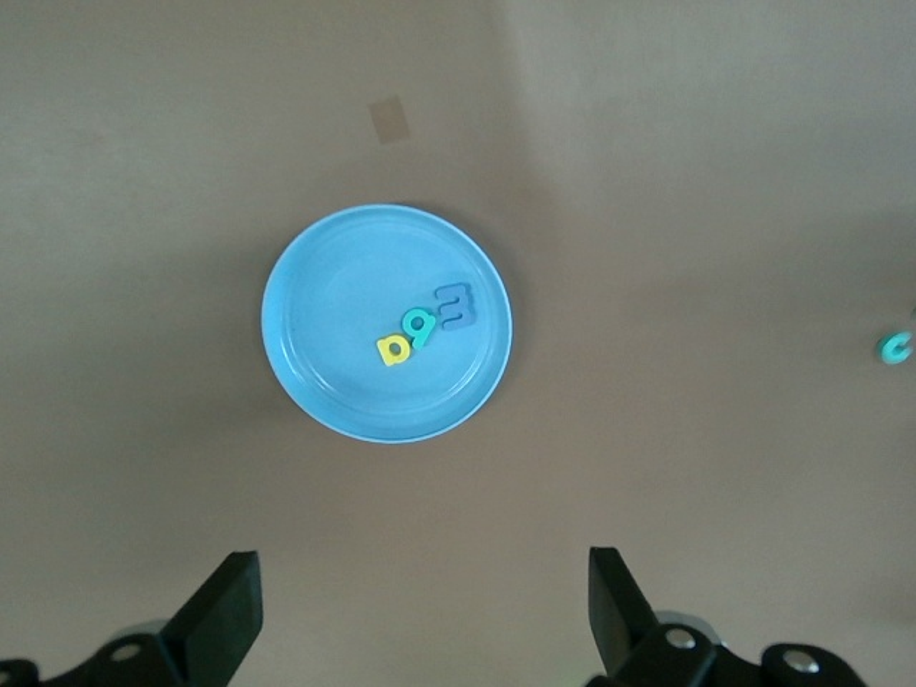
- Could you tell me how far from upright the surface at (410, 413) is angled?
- approximately 65°
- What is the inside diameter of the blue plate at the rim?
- approximately 18.7cm
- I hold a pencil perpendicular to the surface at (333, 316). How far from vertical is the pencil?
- approximately 2°
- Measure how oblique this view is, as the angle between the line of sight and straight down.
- approximately 19°
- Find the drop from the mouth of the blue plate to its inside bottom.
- approximately 1.9cm
